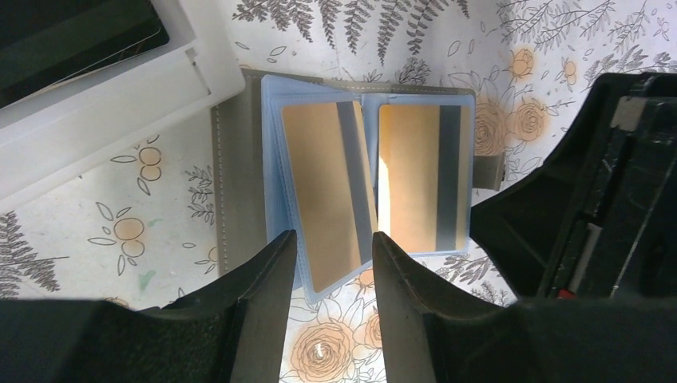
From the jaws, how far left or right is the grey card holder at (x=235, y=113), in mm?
left: 51 mm
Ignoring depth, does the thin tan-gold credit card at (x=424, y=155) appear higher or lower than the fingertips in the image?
higher
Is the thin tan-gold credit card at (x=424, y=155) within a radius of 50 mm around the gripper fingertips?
nope
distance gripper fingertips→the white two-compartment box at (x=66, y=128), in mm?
about 107 mm
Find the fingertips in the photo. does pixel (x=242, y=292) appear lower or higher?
lower
